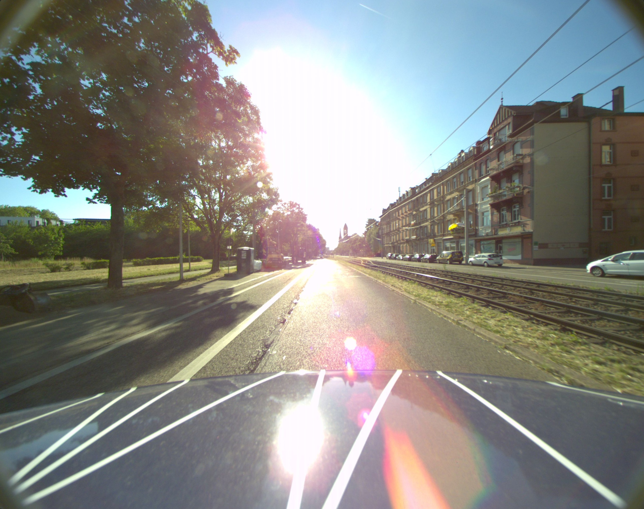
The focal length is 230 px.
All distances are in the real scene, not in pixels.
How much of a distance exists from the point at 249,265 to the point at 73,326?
45.8 ft

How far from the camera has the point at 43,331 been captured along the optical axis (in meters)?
5.33

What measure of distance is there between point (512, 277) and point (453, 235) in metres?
24.0

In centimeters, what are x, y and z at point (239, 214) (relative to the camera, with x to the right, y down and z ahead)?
(-724, -363, 1952)

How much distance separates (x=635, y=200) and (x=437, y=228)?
2324 cm

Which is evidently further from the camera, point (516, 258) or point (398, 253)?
point (398, 253)

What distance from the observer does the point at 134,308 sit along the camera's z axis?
760 centimetres

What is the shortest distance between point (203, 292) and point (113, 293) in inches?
131

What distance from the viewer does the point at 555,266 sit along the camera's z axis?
23467mm

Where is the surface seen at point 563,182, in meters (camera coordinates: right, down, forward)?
(25.19, -7.80, 23.68)

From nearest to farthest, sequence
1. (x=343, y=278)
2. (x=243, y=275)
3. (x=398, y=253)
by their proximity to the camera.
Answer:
(x=343, y=278) < (x=243, y=275) < (x=398, y=253)

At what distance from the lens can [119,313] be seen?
701 centimetres

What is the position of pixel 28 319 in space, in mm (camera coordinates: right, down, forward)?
(-7791, 1641, 5987)

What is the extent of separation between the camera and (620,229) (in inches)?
921

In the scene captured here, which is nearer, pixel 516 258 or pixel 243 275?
pixel 243 275

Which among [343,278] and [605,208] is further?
[605,208]

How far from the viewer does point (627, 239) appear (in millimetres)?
23497

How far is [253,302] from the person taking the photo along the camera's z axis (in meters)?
8.50

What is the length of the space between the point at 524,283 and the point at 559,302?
4.91m

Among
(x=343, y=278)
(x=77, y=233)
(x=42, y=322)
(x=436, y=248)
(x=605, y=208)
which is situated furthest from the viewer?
(x=77, y=233)

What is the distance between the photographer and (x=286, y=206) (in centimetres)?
6554

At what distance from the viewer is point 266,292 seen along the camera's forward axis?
34.6ft

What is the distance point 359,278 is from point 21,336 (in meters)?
13.6
